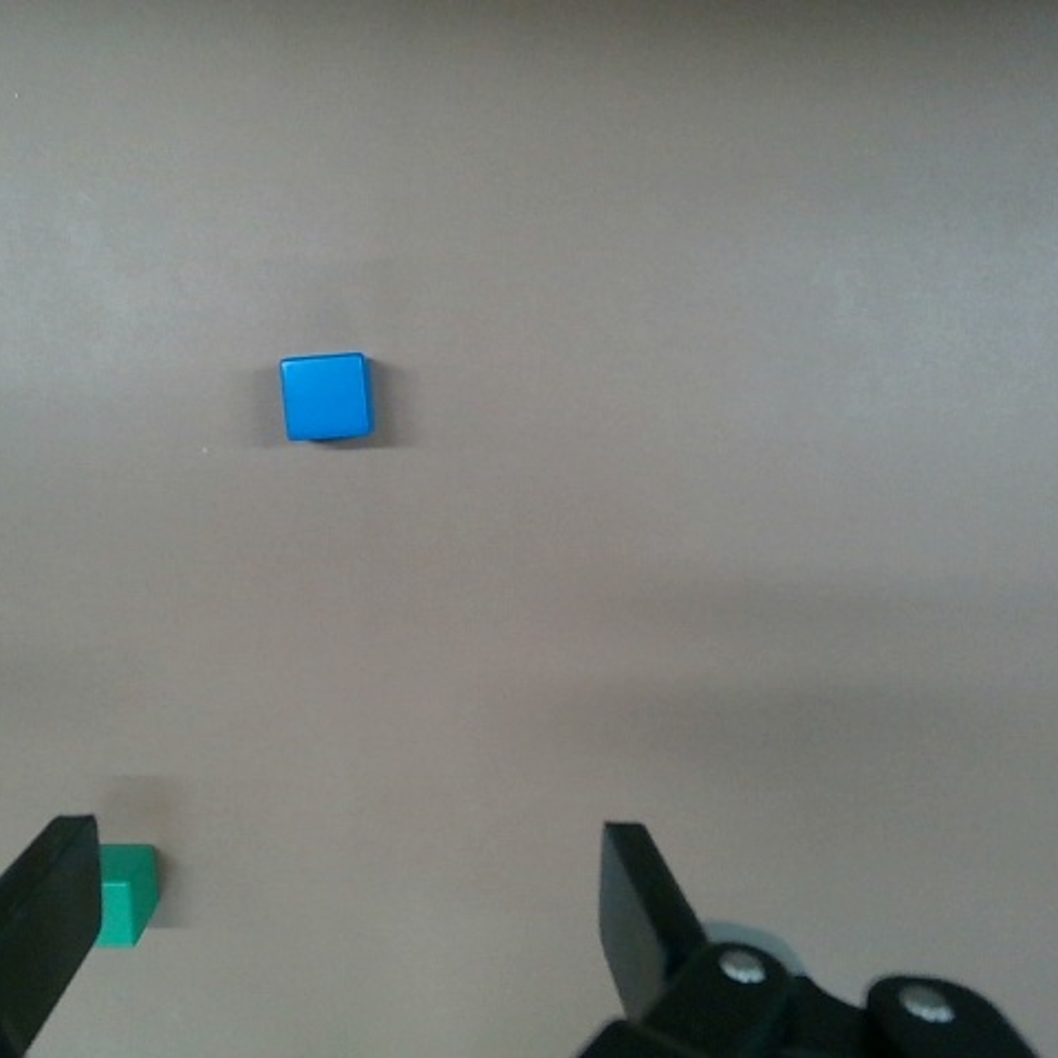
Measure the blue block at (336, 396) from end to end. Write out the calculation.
Actual span ~ 5.1 cm
Opposite edges: (285, 401), (371, 394)
Apparent span = sqrt((371 - 285)**2 + (401 - 394)**2) = 86 px
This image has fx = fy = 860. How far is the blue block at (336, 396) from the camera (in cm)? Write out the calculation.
Depth = focal length * actual span / apparent span = 860 * 5.1 / 86 = 51.0 cm
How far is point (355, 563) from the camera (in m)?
0.577
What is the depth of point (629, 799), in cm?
60.2
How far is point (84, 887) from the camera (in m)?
0.146
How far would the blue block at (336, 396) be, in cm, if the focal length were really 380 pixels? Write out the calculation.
Depth = focal length * actual span / apparent span = 380 * 5.1 / 86 = 22.5 cm
